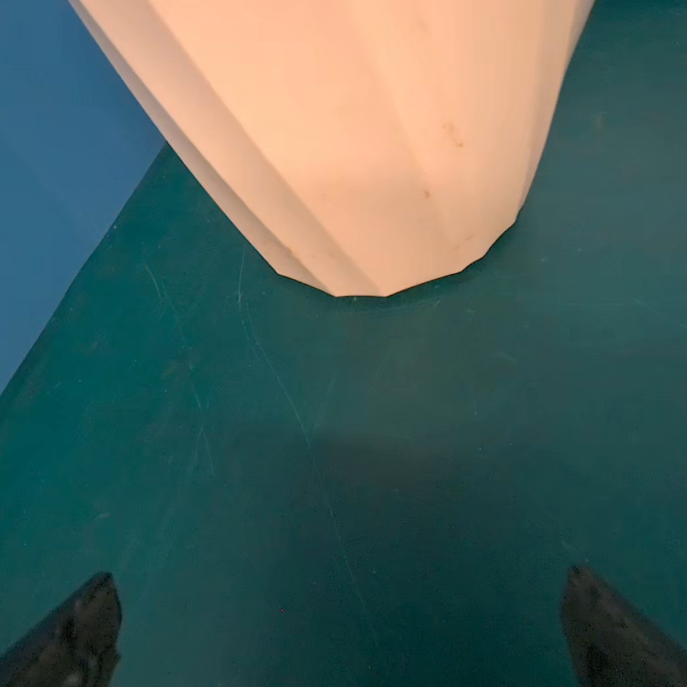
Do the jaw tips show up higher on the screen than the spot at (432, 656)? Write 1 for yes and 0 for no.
1
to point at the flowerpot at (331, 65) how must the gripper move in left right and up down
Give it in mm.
Left: 3 millimeters, up: 88 millimeters
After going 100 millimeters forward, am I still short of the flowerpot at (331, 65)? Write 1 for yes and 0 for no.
0
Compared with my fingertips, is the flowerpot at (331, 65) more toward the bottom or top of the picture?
Top
